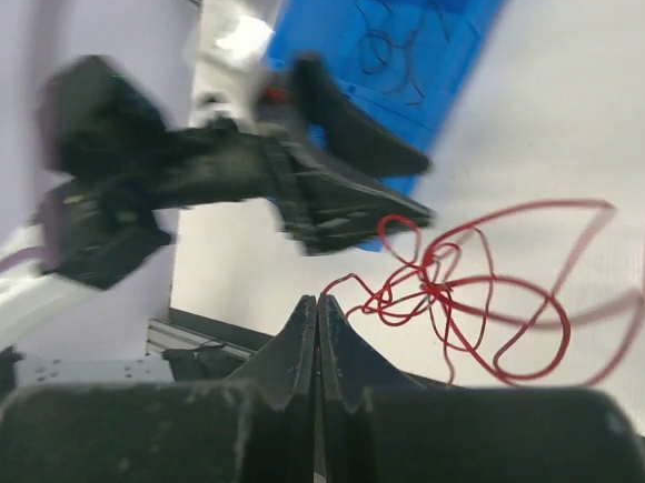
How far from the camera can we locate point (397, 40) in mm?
563

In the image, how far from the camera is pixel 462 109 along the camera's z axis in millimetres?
496

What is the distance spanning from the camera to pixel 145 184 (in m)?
0.294

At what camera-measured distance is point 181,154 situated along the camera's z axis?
0.291 m

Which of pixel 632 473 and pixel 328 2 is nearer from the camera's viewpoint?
pixel 632 473

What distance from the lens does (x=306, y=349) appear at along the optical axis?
0.094 metres

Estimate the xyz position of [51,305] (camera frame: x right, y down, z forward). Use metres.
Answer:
(-0.205, 0.049, 0.325)

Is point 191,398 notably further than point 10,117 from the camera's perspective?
No

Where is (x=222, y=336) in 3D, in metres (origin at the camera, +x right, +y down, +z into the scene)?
(-0.174, 0.168, 0.757)

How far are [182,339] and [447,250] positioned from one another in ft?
1.853

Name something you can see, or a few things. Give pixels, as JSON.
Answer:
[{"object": "red cables", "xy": [454, 283]}]

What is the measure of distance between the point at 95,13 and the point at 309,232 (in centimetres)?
81.2

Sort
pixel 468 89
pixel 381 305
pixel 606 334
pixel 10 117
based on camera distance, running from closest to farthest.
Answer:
pixel 606 334 < pixel 468 89 < pixel 381 305 < pixel 10 117

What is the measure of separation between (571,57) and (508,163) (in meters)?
0.114

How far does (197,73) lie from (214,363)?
1.964ft

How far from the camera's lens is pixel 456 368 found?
1.543 ft

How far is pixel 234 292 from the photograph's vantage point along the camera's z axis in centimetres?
74.8

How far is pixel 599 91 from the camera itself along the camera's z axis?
0.405 metres
